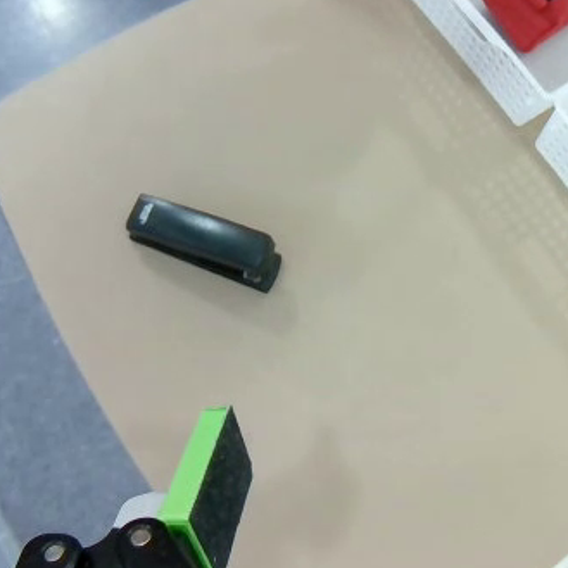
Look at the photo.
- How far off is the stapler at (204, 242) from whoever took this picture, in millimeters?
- 433 millimeters
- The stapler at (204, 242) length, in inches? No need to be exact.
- 5 inches
